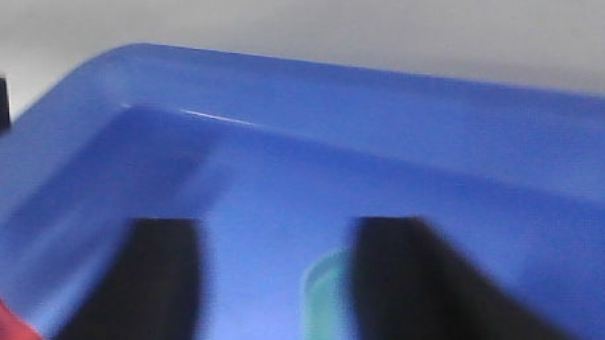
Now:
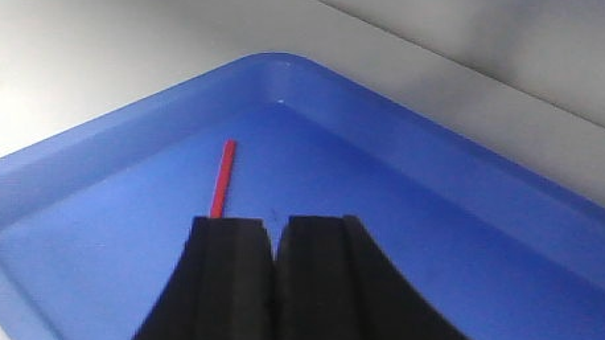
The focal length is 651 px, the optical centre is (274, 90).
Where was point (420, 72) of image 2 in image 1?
[296, 0]
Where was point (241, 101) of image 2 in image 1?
[79, 125]
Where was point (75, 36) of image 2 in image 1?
out of view
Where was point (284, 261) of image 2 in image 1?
on the gripper
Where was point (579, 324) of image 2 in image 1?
[536, 256]
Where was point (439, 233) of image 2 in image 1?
[336, 198]
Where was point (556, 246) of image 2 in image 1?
[481, 158]
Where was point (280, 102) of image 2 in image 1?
[132, 105]
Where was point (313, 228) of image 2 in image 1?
on the gripper
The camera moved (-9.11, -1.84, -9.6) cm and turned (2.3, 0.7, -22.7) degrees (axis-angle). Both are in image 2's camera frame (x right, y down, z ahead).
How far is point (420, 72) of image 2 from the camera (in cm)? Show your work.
Match in image 1: (296, 0)
Lens distortion: small
With the camera's turn undone = (296, 0) rotated by (-2.3, -0.7, 22.7) degrees = (316, 40)
Parallax in x = 316 − 420 = -104 px
Pixels from centre = 316 − 274 = 42 px
Depth = (focal length × move right − pixels from centre × move ahead) / parallax = (651 × (-9.11) − 42 × (-9.6)) / (-104) = (-5930.61 − (-403.2)) / (-104) = -5527.41 / (-104) = 53.1 cm
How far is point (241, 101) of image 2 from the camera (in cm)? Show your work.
Match in image 1: (79, 125)
Lens distortion: small
With the camera's turn undone = (79, 125) rotated by (-2.3, -0.7, 22.7) degrees = (67, 71)
Parallax in x = 67 − 241 = -174 px
Pixels from centre = 67 − 274 = -207 px
Depth = (focal length × move right − pixels from centre × move ahead) / parallax = (651 × (-9.11) − (-207) × (-9.6)) / (-174) = (-5930.61 − 1987.2) / (-174) = -7917.81 / (-174) = 45.5 cm
